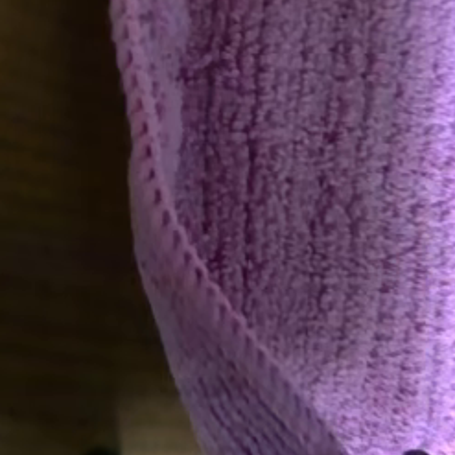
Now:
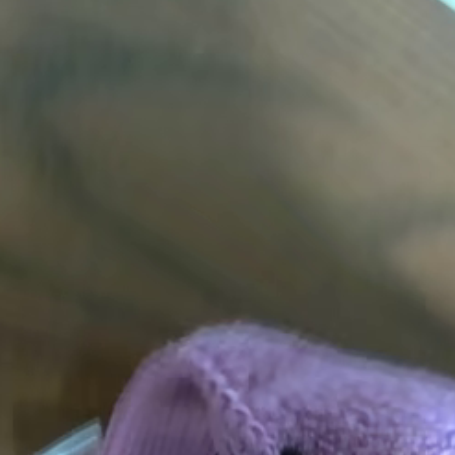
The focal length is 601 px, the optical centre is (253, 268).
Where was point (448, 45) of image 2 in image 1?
out of view
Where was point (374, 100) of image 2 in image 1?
out of view
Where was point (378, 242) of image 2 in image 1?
out of view
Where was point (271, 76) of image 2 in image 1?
out of view
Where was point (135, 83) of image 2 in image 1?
out of view
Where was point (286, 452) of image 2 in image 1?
on the gripper
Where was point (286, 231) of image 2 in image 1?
out of view
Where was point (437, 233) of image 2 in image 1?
out of view
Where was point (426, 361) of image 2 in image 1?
out of view
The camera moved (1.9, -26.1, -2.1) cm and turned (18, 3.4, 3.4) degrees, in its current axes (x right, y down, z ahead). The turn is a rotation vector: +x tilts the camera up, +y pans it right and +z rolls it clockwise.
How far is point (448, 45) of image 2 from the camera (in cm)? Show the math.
In image 1: out of view, so can't triangulate
Depth by eye ~ 22.4 cm
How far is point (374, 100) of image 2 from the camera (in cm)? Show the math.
In image 1: out of view, so can't triangulate
Depth by eye ~ 20.0 cm
